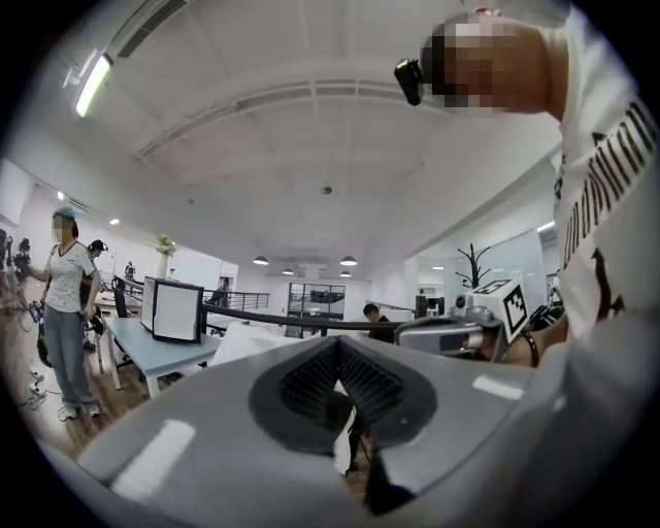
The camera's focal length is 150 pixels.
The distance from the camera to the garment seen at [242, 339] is 0.35 m.
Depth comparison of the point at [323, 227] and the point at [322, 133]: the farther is the point at [323, 227].
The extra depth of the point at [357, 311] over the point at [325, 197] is 3.09 m.
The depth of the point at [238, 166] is 2.63 m.
